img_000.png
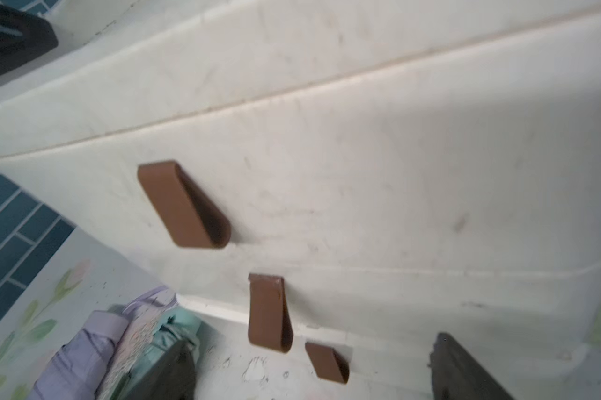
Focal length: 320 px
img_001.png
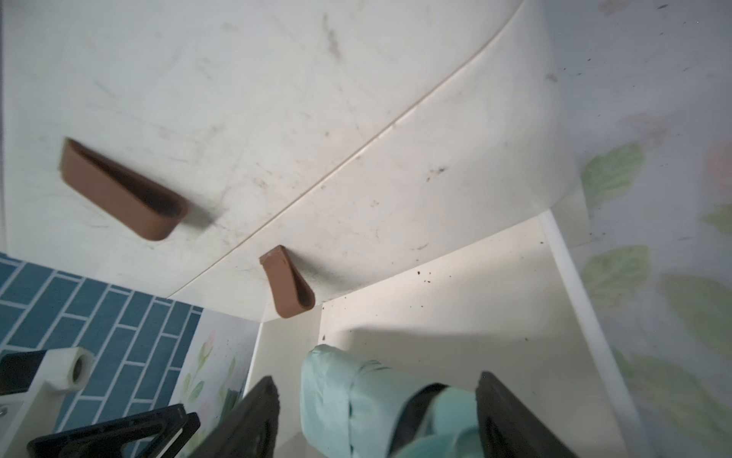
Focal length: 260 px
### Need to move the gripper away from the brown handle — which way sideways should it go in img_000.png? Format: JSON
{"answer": "right"}

